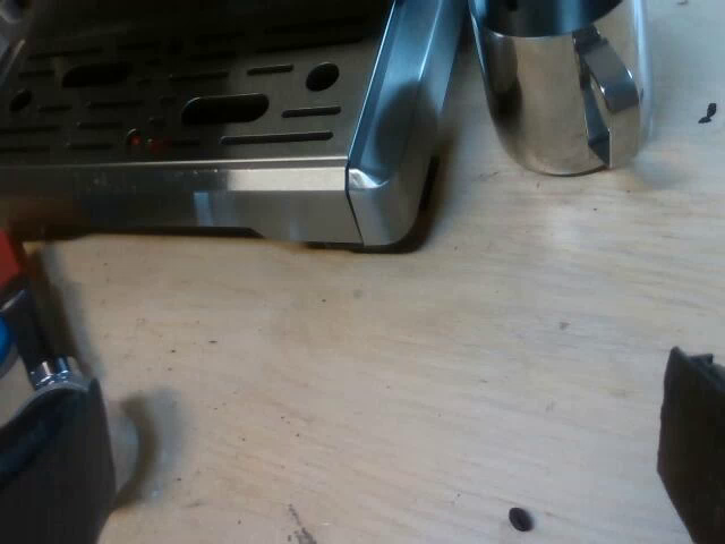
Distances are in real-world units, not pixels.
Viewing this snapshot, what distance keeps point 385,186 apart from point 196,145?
0.378 ft

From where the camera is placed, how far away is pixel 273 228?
0.373m

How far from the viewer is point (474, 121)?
39.0cm

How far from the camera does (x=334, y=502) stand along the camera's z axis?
0.308m

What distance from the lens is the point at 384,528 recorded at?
0.969 ft

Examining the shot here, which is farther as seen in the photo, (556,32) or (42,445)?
(556,32)

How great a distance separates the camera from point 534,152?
1.140ft

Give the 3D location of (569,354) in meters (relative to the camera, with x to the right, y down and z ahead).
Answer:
(0.086, 0.031, 0.305)

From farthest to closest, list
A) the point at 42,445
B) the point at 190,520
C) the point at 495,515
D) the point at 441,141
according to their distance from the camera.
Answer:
the point at 441,141 > the point at 190,520 > the point at 495,515 > the point at 42,445

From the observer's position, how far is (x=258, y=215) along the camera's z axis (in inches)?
14.41

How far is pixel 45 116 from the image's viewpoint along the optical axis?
43.7 centimetres

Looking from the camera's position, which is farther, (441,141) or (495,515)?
(441,141)

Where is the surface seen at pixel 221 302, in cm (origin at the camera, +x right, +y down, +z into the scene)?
(-8.5, 1.0, 38.9)

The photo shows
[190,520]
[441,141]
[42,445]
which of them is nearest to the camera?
[42,445]

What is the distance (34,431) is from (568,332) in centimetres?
26.1

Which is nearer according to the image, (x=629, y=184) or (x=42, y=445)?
(x=42, y=445)

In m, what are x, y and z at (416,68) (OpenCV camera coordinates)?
(0.022, -0.110, 0.353)

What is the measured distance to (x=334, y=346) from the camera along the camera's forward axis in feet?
1.144

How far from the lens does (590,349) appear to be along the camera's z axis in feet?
0.992

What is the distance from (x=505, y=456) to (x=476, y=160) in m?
0.163

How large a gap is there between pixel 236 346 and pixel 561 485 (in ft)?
0.594

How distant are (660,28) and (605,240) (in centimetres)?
13.5

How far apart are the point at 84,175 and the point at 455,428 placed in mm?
255
